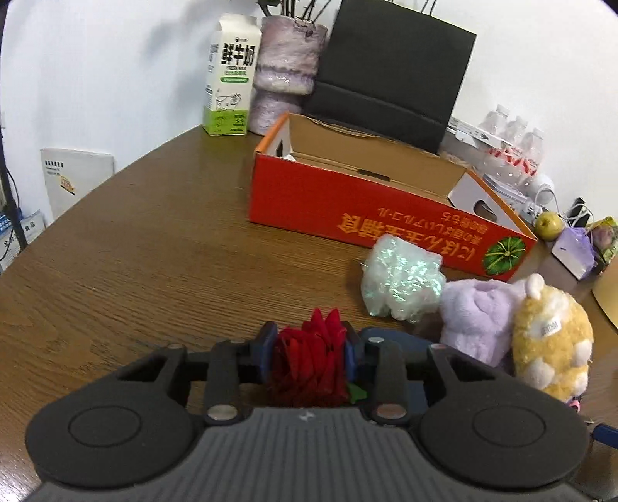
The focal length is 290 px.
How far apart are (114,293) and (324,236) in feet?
0.632

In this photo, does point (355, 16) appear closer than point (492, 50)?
Yes

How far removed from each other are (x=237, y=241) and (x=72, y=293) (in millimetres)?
149

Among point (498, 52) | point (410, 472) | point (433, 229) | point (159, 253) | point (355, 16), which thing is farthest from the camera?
point (498, 52)

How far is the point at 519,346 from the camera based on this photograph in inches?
4.78

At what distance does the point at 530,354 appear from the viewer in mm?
112

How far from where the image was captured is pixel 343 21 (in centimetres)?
37.3

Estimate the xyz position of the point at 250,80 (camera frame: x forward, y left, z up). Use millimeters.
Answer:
(432, 100, 312)

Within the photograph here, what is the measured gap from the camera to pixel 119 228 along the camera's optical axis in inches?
8.87

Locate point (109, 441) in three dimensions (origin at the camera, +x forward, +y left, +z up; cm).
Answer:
(4.0, 4.1, -3.8)

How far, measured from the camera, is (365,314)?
0.213m

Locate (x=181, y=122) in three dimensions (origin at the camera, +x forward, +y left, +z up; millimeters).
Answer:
(614, 316, 339)

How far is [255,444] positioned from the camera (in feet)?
0.158

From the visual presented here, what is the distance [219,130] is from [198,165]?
5.95 inches

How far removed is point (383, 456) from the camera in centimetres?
4.5

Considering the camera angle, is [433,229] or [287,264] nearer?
[287,264]

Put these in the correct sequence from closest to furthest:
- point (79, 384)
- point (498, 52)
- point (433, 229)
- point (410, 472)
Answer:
point (410, 472) → point (79, 384) → point (433, 229) → point (498, 52)

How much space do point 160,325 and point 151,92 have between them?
2.244ft

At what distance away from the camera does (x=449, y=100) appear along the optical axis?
418mm

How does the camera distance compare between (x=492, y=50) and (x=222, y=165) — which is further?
(x=492, y=50)

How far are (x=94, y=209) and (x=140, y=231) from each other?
0.251 feet

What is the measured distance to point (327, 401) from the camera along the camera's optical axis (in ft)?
0.369

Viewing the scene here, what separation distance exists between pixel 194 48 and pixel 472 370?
0.741 metres
